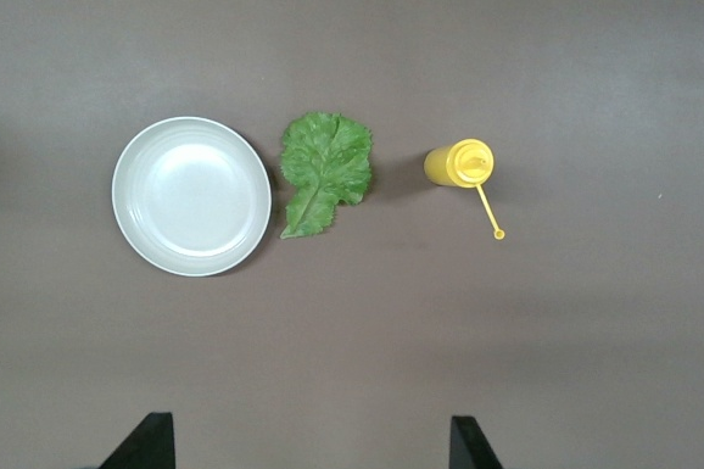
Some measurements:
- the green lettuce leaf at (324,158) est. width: 10.8 cm
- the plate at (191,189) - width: 20.3 cm
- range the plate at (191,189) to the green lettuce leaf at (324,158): 17.7 cm
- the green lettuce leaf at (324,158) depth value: 58.2 cm
